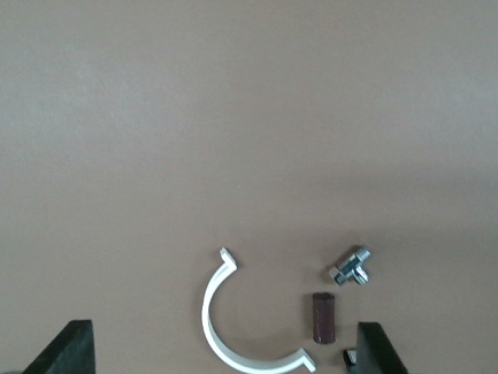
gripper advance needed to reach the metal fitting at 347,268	16.0 inches.
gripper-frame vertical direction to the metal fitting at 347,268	Down.
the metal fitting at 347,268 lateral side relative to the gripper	Right.
